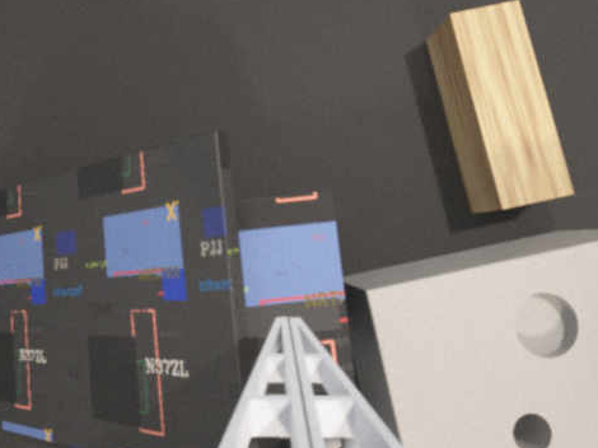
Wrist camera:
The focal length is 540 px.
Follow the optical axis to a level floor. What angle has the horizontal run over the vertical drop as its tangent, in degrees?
Roughly 6°.
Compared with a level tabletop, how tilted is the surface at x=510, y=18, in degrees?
Roughly 0°.
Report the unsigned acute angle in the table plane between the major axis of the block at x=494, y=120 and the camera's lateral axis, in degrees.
Roughly 78°.
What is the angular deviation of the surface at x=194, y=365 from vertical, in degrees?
Roughly 51°.
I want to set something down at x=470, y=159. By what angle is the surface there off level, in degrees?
Roughly 90°.
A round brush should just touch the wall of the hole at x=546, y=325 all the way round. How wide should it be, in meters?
Roughly 0.025 m.
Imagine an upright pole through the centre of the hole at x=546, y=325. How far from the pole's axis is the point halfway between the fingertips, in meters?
Roughly 0.106 m.
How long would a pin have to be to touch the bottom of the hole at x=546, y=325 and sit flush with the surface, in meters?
Roughly 0.007 m.
